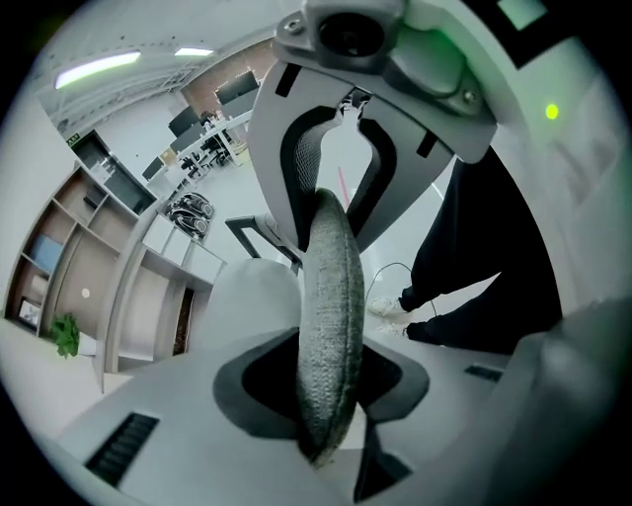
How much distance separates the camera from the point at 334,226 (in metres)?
0.068

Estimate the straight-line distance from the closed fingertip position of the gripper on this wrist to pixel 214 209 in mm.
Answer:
2137

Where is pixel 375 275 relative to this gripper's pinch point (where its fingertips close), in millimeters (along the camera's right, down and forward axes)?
(342, 74, 731)

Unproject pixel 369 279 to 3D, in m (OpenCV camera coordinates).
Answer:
(0.313, 0.150, 0.838)

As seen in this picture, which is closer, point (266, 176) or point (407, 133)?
point (407, 133)

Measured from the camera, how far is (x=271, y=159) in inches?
3.07

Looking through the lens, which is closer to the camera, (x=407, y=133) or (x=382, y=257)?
(x=407, y=133)

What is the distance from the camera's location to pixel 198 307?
101.0cm

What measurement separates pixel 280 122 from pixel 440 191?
154.7 centimetres

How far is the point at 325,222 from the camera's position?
7.1 centimetres

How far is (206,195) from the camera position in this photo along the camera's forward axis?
2000mm

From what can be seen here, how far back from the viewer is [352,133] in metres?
1.841

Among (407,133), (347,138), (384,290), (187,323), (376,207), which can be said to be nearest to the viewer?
(407,133)

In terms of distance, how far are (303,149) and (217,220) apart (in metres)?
1.846

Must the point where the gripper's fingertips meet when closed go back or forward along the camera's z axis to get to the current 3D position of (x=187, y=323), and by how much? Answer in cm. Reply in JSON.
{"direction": "forward", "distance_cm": 83.2}

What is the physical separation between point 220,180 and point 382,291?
2.809 meters

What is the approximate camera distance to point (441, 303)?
0.653 m

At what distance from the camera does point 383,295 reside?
2.543 ft

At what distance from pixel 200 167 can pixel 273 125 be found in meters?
4.028

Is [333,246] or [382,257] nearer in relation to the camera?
[333,246]

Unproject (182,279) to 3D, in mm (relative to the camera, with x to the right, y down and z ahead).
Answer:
(-923, 176, 815)

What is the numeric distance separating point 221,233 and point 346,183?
132.7 cm

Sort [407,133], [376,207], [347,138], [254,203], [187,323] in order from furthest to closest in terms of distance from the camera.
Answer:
[347,138] → [254,203] → [187,323] → [376,207] → [407,133]

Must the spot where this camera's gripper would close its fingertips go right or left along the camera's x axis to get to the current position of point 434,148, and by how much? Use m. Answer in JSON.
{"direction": "right", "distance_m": 0.049}

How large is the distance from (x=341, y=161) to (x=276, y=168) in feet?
5.705

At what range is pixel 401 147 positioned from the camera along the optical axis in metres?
0.056

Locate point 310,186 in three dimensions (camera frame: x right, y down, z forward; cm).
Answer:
(-0.4, -4.9, 10.3)
